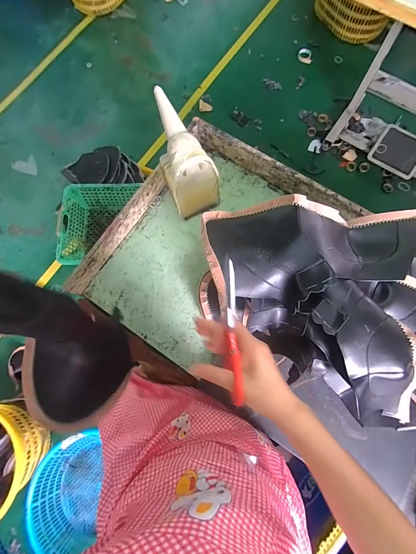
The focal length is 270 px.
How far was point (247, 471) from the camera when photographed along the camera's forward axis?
0.399m

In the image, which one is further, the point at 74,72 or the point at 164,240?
the point at 74,72

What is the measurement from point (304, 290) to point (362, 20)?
6.979ft

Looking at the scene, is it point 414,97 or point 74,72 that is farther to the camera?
point 74,72

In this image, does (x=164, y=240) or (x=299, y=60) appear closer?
(x=164, y=240)

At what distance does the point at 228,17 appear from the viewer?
181.0 cm

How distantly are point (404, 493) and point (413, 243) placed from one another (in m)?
0.505

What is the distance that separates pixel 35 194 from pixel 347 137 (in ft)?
6.211

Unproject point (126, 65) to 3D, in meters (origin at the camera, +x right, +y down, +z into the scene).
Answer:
(-0.533, -1.392, 1.743)

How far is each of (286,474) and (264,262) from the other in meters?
0.411

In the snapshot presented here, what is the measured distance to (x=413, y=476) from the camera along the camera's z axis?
0.544 meters

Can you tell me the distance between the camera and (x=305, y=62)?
1731mm

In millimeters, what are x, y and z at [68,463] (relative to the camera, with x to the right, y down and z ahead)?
(-636, 852, 1212)

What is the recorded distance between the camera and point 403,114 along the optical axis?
1484mm

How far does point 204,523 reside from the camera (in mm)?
240

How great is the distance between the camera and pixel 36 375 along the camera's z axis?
0.434 m

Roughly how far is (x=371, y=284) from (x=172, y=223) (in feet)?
1.547

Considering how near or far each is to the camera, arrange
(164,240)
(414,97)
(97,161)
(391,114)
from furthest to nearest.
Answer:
1. (391,114)
2. (414,97)
3. (97,161)
4. (164,240)

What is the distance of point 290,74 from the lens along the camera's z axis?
1.698 metres

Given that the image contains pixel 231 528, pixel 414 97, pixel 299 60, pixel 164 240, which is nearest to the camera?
pixel 231 528

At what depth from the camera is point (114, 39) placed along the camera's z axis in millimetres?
1815

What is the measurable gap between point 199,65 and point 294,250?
6.265ft

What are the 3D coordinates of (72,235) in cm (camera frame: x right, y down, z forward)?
(-57.9, -17.6, 113.2)
